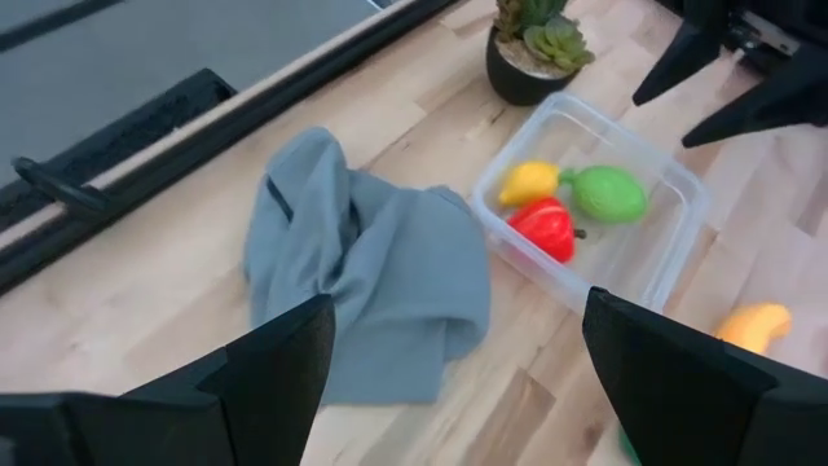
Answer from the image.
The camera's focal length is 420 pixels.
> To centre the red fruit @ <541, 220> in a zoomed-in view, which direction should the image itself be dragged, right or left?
Left
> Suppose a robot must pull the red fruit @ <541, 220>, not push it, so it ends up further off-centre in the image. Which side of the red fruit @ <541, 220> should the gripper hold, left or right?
Right
